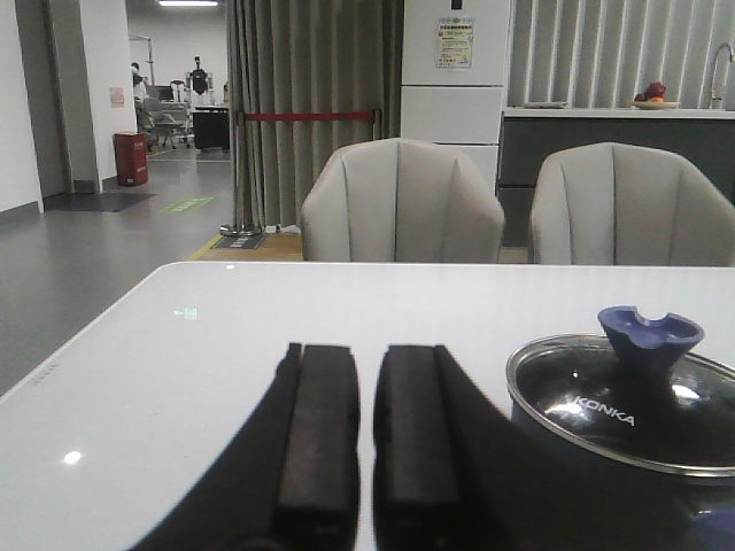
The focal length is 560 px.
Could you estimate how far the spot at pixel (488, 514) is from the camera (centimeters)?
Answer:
7.4
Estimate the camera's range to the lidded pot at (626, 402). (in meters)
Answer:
0.339
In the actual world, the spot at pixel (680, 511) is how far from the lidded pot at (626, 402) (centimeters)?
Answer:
6.5
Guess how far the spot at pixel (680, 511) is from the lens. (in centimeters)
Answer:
29.0
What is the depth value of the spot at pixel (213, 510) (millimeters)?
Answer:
73
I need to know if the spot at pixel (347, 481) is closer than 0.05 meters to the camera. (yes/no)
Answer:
no
